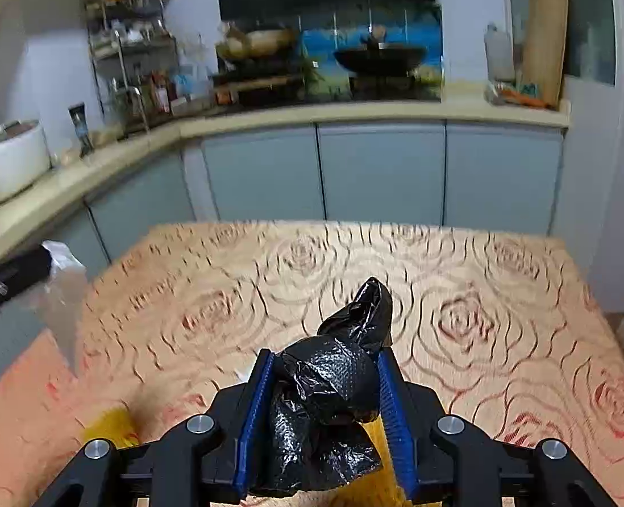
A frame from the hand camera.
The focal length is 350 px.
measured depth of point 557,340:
25.5 centimetres
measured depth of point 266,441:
9.0 centimetres
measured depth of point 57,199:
55.4 centimetres
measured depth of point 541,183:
88.6 centimetres
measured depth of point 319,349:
11.2 centimetres
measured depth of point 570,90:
71.5 centimetres
